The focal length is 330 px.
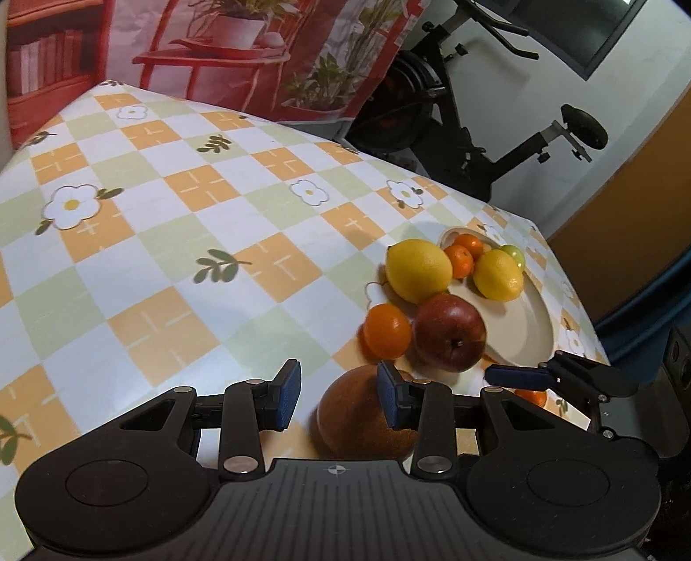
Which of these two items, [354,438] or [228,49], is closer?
[354,438]

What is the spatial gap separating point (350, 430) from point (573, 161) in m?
1.548

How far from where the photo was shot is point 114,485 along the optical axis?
4.4cm

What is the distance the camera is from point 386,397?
122 millimetres

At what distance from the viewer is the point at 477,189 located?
4.024 feet

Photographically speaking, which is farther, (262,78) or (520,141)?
(520,141)

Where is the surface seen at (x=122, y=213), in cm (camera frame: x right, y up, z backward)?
(-18.0, 5.6, -21.9)

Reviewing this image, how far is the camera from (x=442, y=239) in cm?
35.6

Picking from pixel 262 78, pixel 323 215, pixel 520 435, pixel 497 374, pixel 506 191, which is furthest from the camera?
pixel 506 191

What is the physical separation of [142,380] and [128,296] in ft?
0.199

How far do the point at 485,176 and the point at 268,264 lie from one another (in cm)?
117.5

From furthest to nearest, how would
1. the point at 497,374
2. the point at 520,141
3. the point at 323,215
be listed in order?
1. the point at 520,141
2. the point at 323,215
3. the point at 497,374

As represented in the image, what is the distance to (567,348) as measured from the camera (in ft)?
1.348

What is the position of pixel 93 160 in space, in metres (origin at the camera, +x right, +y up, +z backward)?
(-0.241, 0.119, -0.233)

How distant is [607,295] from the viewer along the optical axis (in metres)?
0.778

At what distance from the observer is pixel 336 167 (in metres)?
0.400

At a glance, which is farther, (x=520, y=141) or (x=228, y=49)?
(x=520, y=141)

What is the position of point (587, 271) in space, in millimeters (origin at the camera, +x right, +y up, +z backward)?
(737, 32, -804)

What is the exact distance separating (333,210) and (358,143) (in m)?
1.228

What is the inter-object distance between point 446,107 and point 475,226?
92.1cm

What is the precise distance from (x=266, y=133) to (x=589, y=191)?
141.7 centimetres

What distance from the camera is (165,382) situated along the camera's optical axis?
0.555 ft

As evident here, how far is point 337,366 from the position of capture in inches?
9.14
